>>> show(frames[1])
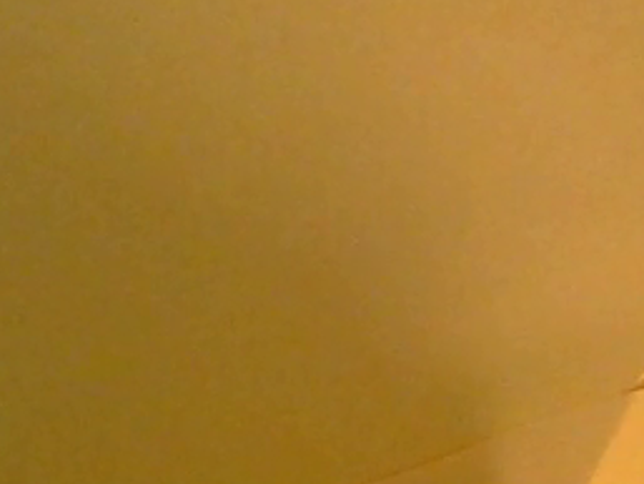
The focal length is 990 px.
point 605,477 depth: 10.0 cm
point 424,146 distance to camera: 6.9 cm
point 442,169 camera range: 7.1 cm
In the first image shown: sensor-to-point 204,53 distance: 5.5 cm
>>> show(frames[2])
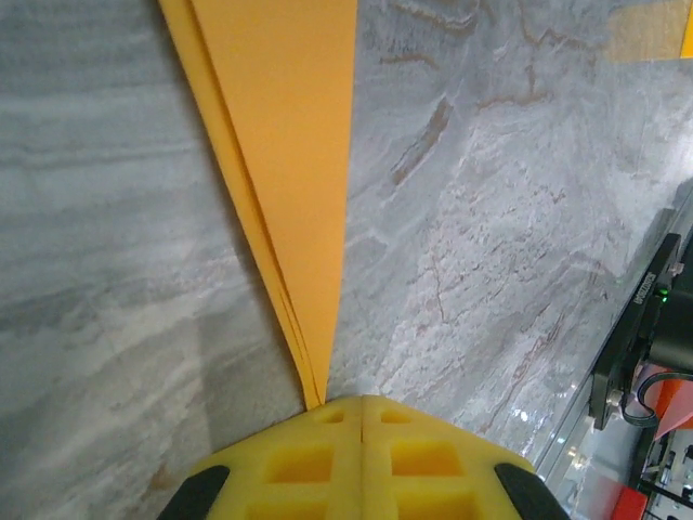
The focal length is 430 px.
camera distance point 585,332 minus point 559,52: 11.1 cm
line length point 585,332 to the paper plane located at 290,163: 23.2 cm
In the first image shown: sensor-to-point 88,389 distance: 5.8 cm
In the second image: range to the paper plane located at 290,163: 6.5 cm
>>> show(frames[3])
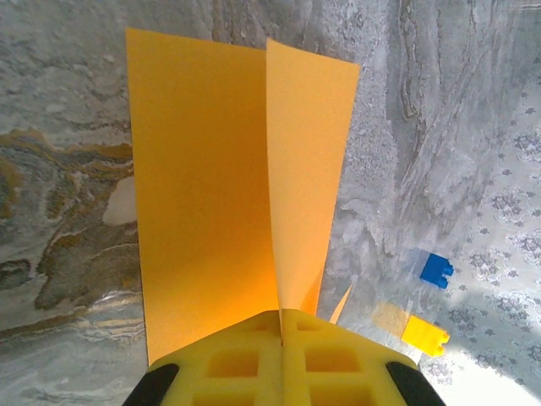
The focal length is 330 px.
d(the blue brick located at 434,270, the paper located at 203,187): 34.2 cm
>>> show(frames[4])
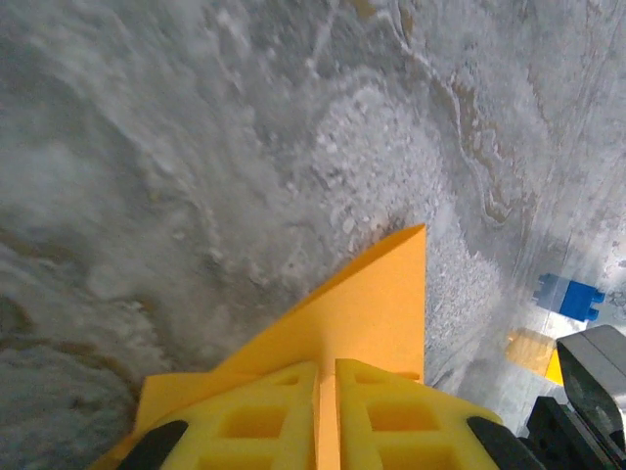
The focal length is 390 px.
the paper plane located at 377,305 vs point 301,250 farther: the paper plane located at 377,305
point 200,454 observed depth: 5.6 cm
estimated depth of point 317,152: 7.6 cm
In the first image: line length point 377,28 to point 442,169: 1.3 cm
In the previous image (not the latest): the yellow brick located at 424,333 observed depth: 38.2 cm
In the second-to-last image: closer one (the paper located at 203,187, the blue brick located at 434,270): the paper
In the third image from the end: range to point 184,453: 6.5 cm
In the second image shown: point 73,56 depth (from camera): 4.4 cm
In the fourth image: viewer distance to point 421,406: 6.8 cm
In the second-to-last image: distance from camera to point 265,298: 12.9 cm
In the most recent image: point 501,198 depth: 15.6 cm
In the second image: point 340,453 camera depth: 6.7 cm
